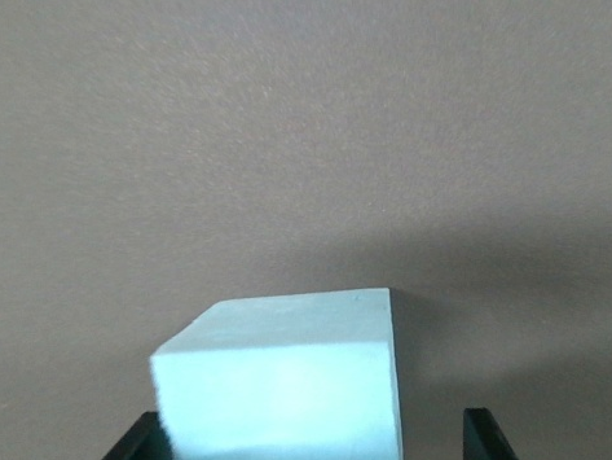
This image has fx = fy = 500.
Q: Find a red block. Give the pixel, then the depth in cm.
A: I can't find the red block in this picture.
Q: What distance separates the spot at pixel (117, 206) from the camera? Round it.
A: 19 centimetres
Q: How much distance separates the camera from the spot at pixel (318, 187)? Round it.
A: 18 centimetres
Q: Tell me the distance between the camera and the block near (282, 415). Round it.
A: 12 centimetres
